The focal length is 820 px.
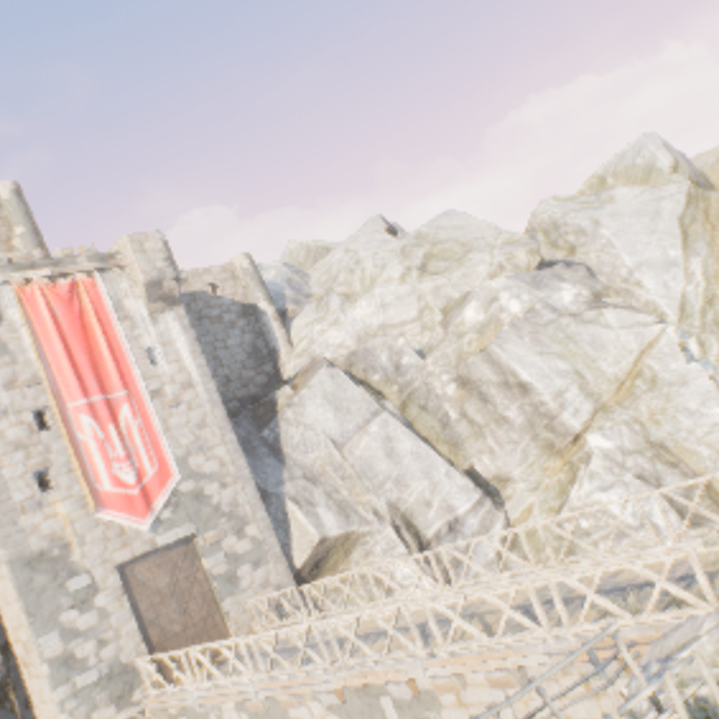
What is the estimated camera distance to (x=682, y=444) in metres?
30.0

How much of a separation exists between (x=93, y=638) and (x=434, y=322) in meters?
19.6

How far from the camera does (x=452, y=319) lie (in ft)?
118

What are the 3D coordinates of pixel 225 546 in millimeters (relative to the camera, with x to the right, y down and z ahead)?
(-4601, 6423, 27956)

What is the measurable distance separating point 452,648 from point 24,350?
56.5 feet

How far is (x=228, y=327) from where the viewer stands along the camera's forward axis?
35.2 meters

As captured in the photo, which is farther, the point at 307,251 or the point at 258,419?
the point at 307,251

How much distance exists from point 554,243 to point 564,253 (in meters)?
0.88

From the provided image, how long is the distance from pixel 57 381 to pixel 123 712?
10.3 m

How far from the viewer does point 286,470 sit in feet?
106

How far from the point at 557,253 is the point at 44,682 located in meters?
26.6

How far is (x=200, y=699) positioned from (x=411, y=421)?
15.6 meters

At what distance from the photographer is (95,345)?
89.8ft

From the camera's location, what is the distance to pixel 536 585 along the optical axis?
18184 mm

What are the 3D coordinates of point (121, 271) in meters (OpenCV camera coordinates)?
(-8.52, -3.15, 29.08)

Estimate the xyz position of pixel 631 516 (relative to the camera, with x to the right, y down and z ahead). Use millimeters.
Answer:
(9724, 5616, 29316)

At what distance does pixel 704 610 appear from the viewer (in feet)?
38.6

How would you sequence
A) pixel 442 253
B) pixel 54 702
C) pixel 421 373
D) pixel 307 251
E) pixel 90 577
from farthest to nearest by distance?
pixel 307 251, pixel 442 253, pixel 421 373, pixel 90 577, pixel 54 702

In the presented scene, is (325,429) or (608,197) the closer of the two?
(325,429)

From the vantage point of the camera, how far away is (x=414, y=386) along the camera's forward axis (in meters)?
35.4

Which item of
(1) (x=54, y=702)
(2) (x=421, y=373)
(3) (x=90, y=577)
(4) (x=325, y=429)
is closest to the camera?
(1) (x=54, y=702)

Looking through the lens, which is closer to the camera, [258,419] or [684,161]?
[258,419]

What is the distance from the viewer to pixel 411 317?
121 feet
